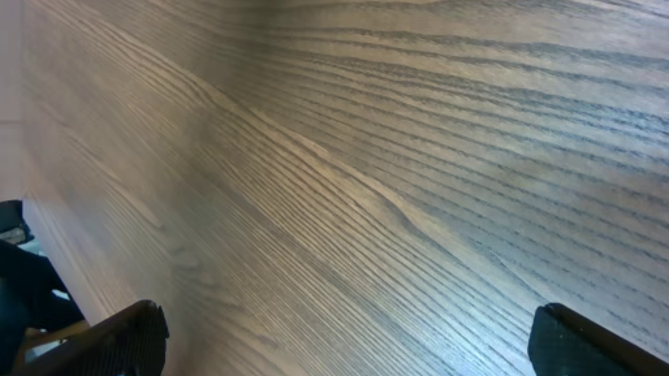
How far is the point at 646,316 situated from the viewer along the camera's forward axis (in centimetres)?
17.2

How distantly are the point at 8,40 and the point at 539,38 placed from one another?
2.553 feet

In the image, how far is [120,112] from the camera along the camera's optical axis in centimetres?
46.5

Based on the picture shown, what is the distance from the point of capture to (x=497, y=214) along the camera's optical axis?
20.7 cm

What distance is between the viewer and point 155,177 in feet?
1.415

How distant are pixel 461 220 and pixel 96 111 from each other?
46.5 cm

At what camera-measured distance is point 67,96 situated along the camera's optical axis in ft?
1.852

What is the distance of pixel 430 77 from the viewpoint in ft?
0.720

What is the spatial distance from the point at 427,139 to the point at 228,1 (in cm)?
19.8

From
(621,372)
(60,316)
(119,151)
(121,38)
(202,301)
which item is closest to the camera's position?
(621,372)

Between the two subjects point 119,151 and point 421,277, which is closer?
point 421,277

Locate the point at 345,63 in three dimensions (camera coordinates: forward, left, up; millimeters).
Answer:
(254, -7, 76)

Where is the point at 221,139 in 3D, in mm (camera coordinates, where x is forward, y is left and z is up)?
(348, 92, 40)

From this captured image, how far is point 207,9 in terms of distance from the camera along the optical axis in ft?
1.106

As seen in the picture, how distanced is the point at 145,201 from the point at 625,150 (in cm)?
42.9

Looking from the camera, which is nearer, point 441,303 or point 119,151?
point 441,303

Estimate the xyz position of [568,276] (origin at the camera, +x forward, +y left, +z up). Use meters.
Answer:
(0.190, -0.107, -0.040)

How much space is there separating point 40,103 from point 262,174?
51.6cm

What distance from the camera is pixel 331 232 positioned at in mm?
282

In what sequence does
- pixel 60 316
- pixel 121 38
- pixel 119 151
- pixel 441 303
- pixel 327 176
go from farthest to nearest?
1. pixel 60 316
2. pixel 119 151
3. pixel 121 38
4. pixel 327 176
5. pixel 441 303

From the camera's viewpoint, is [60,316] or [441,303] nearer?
[441,303]

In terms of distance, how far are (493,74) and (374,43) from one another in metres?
0.073

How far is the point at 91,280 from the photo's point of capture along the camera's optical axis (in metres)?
0.590
